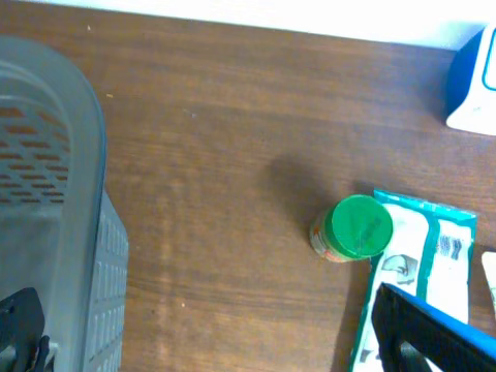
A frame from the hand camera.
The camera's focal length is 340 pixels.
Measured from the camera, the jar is 14.0 in away.
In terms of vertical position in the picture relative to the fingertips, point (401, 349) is further down.
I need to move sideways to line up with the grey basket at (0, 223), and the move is 10.2 in to the left.
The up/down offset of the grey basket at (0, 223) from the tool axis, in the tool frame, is 6.0 in down.
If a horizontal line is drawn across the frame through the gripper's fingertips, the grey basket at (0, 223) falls above it.
